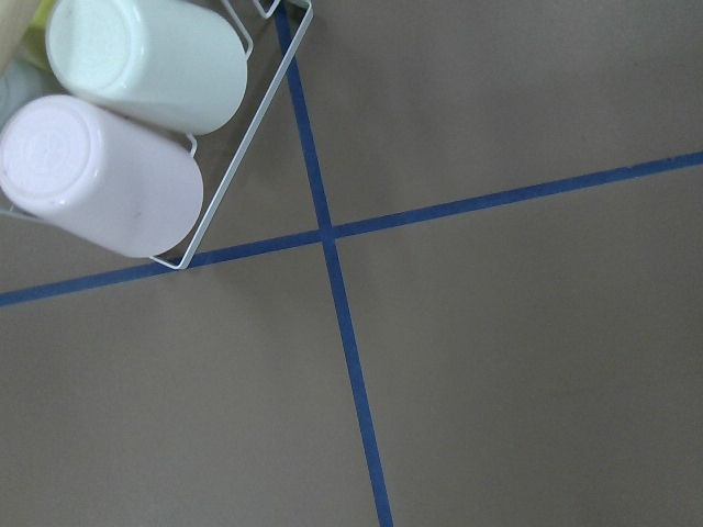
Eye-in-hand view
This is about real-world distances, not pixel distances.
How far from the spot at (123,446) is the spot at (294,438)? Looks like 5.0 inches.
What's the camera's distance to the spot at (120,201)? I'd say 9.7 inches.
The spot at (120,401) closer than 30 inches to the lens? Write 1 for yes and 0 for no. 1
how far away is the spot at (245,376) from the camera in this shot Depth: 15.0 inches.
